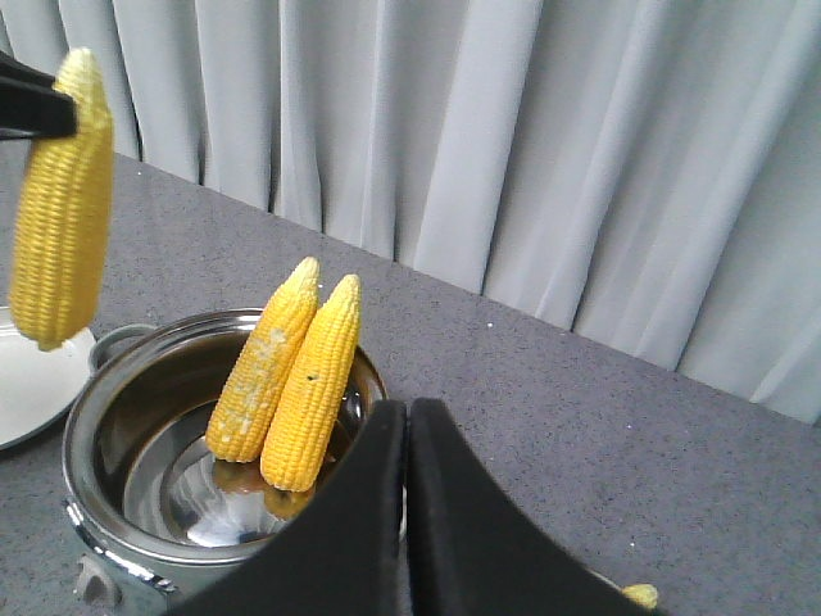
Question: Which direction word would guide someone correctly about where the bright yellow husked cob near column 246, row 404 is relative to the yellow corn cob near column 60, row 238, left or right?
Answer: right

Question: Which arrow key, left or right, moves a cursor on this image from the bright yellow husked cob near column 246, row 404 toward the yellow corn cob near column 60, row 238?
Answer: left

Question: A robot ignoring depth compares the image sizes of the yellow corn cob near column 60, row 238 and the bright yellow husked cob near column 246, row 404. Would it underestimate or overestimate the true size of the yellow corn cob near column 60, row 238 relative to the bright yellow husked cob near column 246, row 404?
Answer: overestimate

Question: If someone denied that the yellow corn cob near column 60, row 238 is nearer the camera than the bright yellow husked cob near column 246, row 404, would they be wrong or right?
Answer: wrong

